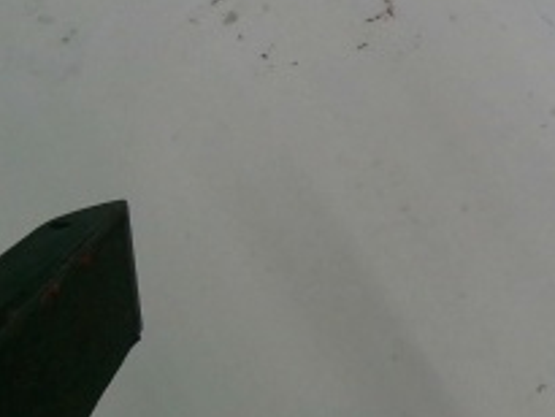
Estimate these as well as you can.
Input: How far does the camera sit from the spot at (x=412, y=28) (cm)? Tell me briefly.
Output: Measured from the camera, the spot at (x=412, y=28) is 25 centimetres away.
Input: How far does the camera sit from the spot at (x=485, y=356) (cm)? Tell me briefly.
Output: Measured from the camera, the spot at (x=485, y=356) is 22 centimetres away.
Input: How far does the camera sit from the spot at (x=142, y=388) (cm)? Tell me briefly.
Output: Measured from the camera, the spot at (x=142, y=388) is 23 centimetres away.
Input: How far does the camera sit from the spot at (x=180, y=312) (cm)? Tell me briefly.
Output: Measured from the camera, the spot at (x=180, y=312) is 23 centimetres away.
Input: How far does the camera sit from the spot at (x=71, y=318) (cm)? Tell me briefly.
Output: Measured from the camera, the spot at (x=71, y=318) is 8 centimetres away.
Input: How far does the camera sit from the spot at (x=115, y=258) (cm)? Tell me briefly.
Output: Measured from the camera, the spot at (x=115, y=258) is 9 centimetres away.
